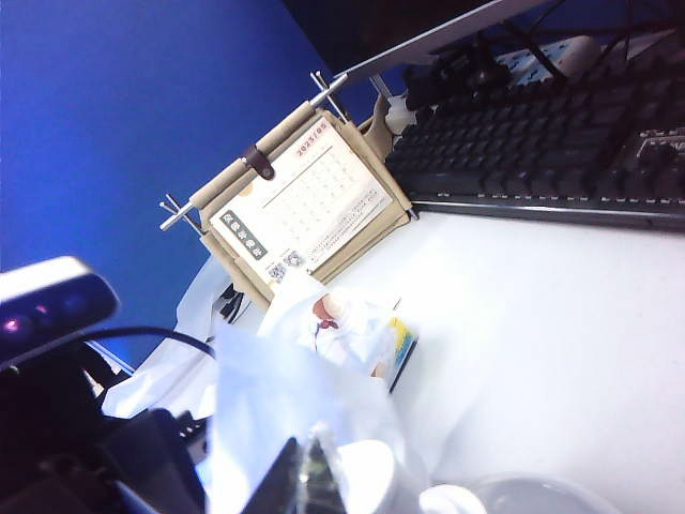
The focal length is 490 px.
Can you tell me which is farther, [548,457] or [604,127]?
[604,127]

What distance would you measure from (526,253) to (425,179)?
0.144 metres

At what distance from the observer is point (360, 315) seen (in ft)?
1.172

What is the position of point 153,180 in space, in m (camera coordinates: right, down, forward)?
(-0.263, -0.101, 0.660)

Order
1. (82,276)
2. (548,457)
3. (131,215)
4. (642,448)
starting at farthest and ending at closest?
(131,215) → (548,457) → (642,448) → (82,276)

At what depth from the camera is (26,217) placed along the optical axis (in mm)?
591

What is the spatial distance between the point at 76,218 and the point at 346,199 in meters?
0.361

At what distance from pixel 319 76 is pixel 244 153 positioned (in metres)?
0.108

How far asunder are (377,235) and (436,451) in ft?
0.851

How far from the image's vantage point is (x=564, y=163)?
352mm

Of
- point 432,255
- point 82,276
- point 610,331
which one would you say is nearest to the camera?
point 82,276

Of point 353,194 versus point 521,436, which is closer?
point 521,436

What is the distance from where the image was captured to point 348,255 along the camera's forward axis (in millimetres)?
518

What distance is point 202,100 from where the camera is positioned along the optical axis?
679mm

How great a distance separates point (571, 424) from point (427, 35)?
0.320 metres

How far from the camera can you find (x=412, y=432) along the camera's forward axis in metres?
0.320

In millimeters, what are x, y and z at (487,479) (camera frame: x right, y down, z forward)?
(75, 121, 265)

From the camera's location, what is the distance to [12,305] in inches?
6.23

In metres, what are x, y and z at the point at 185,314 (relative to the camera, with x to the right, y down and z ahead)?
(-0.216, 0.078, 0.647)

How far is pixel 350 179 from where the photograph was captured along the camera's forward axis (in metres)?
0.498

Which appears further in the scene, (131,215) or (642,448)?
(131,215)

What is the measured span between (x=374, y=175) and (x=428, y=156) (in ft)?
0.198

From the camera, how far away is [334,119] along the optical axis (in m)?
0.492
